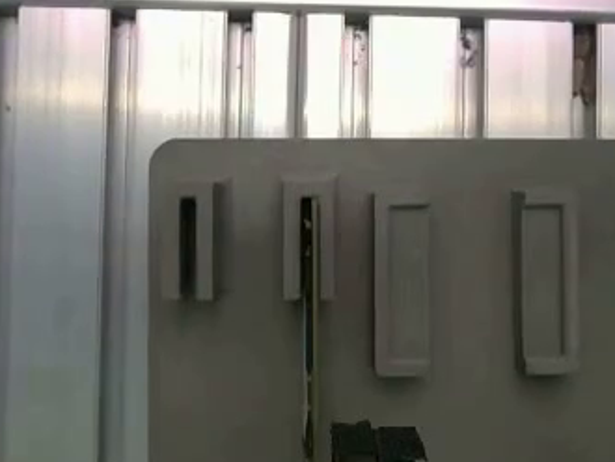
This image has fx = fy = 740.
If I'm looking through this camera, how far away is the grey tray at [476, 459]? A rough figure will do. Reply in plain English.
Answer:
25 cm, roughly.
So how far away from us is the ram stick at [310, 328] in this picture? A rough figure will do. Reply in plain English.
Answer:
About 24 cm.
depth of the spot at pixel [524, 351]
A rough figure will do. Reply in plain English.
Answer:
Estimated at 24 cm.
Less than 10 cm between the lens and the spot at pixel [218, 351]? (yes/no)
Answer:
no
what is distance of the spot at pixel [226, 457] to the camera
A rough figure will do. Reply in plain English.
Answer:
The depth is 25 cm.
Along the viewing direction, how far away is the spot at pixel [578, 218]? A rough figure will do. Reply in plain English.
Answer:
Approximately 24 cm.
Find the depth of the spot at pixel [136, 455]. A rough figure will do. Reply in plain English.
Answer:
Depth: 25 cm.
